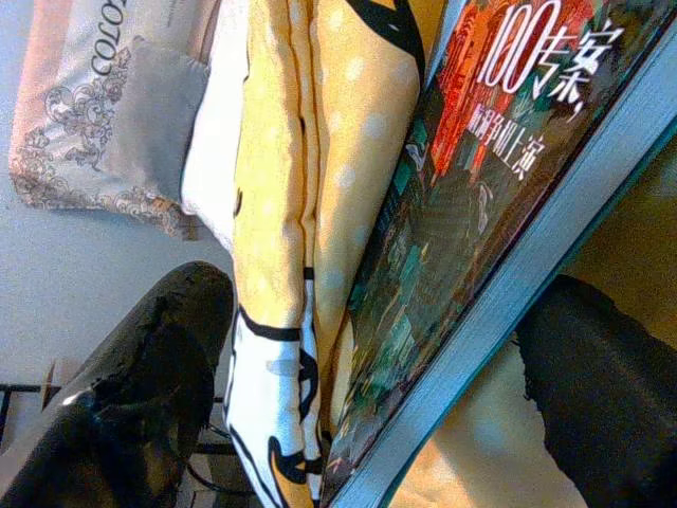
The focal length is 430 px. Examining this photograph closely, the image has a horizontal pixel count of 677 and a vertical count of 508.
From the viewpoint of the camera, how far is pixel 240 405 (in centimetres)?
24.4

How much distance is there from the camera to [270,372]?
8.42 inches

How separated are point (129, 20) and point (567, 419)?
132.0 centimetres

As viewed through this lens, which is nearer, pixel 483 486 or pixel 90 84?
pixel 483 486

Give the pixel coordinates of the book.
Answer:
[477,222]

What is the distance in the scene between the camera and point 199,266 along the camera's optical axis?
0.096 m

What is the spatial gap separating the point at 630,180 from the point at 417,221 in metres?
0.082

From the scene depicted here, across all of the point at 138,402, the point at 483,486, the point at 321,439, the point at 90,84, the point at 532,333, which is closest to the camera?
the point at 138,402

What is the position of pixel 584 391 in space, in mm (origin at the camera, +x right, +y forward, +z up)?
(41, 73, -24)

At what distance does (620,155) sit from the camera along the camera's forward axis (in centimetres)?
6.5

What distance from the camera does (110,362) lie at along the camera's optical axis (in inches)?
2.51

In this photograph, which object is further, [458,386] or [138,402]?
[458,386]

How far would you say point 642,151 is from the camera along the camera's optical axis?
0.211ft

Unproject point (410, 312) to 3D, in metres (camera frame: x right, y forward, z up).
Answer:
(0.020, 0.120, -0.017)

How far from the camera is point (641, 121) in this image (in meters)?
0.062

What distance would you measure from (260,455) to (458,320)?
0.176 meters

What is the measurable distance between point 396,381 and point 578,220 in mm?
59

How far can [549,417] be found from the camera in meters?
0.081
